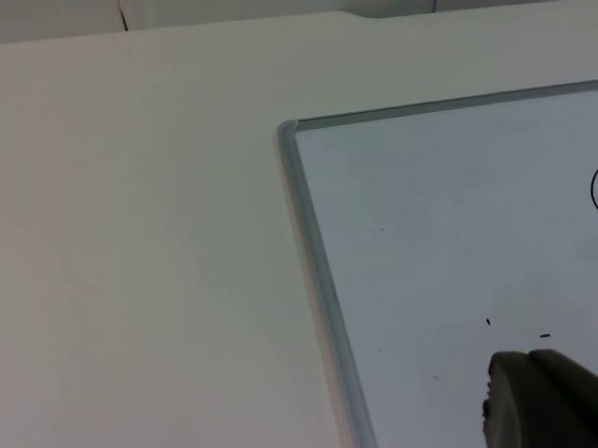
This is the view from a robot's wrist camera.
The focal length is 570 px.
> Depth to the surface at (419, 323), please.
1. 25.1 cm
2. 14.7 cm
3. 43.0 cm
3.
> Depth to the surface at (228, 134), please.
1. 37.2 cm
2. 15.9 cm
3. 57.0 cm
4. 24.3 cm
3.
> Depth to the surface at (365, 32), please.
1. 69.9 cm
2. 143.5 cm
1.
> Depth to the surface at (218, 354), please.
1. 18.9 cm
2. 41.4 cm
2.
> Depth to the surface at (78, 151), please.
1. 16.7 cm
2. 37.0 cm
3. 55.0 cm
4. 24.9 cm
3.
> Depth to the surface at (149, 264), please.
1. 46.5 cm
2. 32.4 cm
1.
